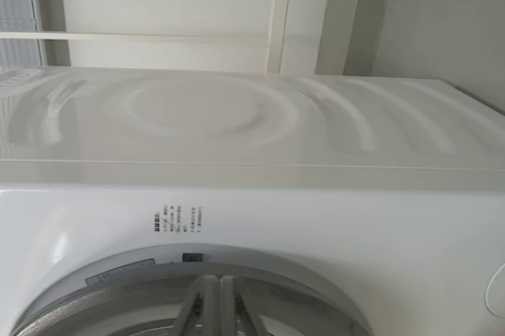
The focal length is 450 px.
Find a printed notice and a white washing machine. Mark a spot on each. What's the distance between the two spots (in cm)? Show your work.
Printed notice: pixel (179, 218), depth ≈ 41.1 cm
White washing machine: pixel (44, 196), depth ≈ 39.6 cm
Offset across the image ≈ 12.0 cm
Depth offset = 41.1 - 39.6 = 1.5 cm
Distance = √(offset across the image² + depth offset²) = √(12.0² + 1.5²) = 12.1 cm
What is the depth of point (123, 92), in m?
0.602
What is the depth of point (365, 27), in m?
0.946
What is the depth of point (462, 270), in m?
0.449
